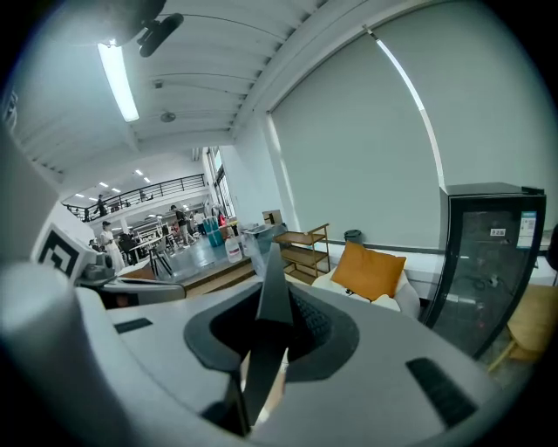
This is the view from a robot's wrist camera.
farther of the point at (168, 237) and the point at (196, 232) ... the point at (196, 232)
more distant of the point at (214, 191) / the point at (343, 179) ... the point at (214, 191)
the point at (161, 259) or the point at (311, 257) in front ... the point at (311, 257)
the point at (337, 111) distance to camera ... 1.03 m
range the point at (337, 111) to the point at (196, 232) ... 6.35 m
